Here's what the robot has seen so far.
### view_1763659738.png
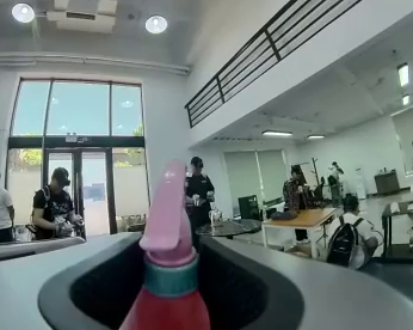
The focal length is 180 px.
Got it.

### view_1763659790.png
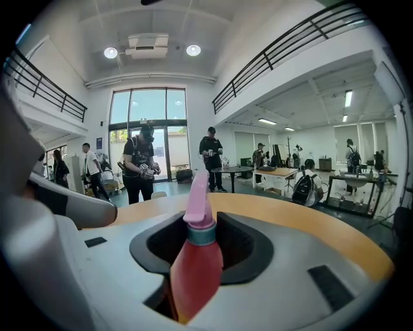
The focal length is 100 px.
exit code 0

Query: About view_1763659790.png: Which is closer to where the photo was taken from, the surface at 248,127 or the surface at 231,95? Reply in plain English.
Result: It looks like the surface at 231,95 is nearer.
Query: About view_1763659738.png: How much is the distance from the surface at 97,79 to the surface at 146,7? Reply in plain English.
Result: Just about 6.2 ft.
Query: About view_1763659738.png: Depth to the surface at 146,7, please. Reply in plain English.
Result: Close to 9.0 ft.
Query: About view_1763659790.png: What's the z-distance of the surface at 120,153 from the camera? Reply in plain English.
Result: Approximately 8.9 ft.
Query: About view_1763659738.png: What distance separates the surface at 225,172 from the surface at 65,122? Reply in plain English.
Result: That's roughly 12.2 ft.
